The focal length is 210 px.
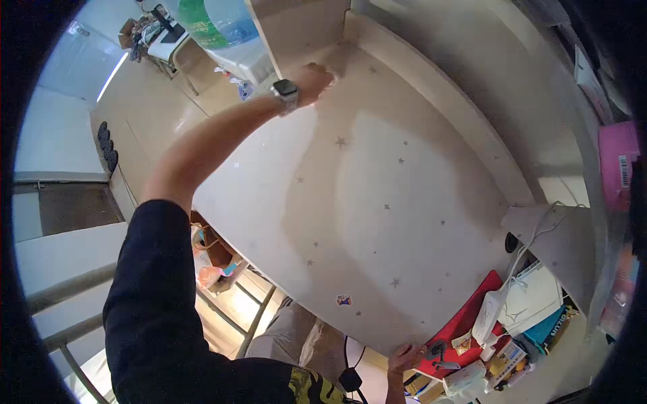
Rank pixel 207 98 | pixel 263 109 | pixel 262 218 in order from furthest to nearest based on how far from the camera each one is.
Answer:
pixel 207 98 → pixel 262 218 → pixel 263 109

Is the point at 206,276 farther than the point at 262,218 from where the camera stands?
Yes

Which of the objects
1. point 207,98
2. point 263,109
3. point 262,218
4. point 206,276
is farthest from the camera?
point 207,98

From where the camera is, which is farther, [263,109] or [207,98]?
[207,98]

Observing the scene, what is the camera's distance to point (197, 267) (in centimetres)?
57.7

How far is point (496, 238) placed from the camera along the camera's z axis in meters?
0.460

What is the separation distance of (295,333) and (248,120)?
0.723 meters

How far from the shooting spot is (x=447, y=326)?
1.549 ft

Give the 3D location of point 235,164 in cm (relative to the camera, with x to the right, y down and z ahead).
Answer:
(-21.5, -10.2, 42.6)

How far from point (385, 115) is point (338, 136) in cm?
12.2

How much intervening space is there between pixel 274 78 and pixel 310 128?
0.518 ft

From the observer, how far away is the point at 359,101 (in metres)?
0.416

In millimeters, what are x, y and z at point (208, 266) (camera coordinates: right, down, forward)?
(-410, 191, 588)

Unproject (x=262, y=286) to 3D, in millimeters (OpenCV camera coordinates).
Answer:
(-445, 495, 1223)

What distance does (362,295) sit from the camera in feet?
1.482

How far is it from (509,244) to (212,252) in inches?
32.76

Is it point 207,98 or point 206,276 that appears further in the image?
point 207,98

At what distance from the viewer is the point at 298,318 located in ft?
2.577

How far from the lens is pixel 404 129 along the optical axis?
0.424 meters

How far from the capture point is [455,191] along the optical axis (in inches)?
17.24

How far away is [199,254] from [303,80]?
0.623m

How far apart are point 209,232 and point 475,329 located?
83.4 cm

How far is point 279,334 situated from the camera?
1.982 ft
